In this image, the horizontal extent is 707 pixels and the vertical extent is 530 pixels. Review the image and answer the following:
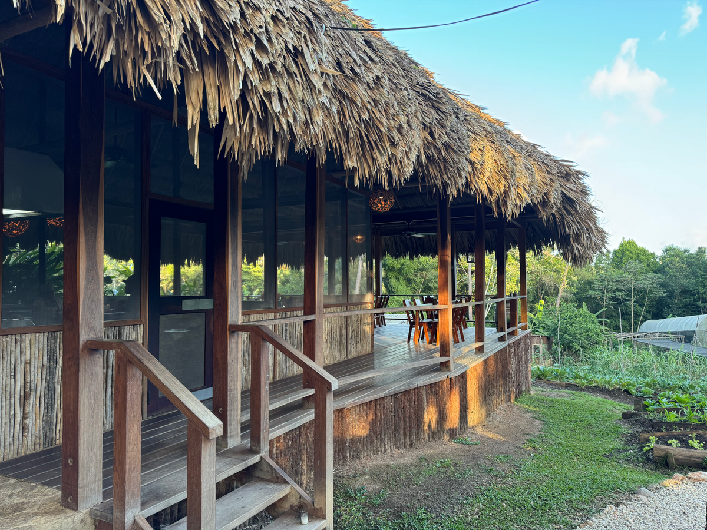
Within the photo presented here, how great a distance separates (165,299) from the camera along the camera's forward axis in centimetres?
379

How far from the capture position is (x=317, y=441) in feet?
9.29

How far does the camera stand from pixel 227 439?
2.90 meters

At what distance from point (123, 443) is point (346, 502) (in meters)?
2.10

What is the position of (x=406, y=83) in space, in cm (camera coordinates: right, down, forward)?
(45, -155, 389)

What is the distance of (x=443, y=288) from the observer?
545cm

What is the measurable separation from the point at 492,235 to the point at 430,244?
152 cm

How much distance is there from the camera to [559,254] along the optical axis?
9289 millimetres

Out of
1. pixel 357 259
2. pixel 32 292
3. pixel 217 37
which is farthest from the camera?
pixel 357 259

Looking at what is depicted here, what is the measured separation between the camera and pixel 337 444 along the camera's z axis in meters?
3.98

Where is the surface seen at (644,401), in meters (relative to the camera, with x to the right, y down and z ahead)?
(4.63, 2.18, 7.27)

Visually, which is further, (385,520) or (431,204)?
(431,204)

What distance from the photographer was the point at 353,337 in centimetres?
628

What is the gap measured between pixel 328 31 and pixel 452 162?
76.7 inches

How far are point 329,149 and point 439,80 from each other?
3312 millimetres

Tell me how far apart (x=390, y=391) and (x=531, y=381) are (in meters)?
6.18

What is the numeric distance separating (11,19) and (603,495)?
520cm

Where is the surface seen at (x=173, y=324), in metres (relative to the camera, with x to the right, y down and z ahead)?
(-1.53, 0.51, 3.89)

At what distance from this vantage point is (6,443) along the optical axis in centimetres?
266

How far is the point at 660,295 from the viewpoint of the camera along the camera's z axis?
3062cm

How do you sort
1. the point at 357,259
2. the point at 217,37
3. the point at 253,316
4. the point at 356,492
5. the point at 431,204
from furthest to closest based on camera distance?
the point at 431,204, the point at 357,259, the point at 253,316, the point at 356,492, the point at 217,37

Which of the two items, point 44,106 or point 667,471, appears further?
point 667,471

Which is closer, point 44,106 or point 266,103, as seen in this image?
point 266,103
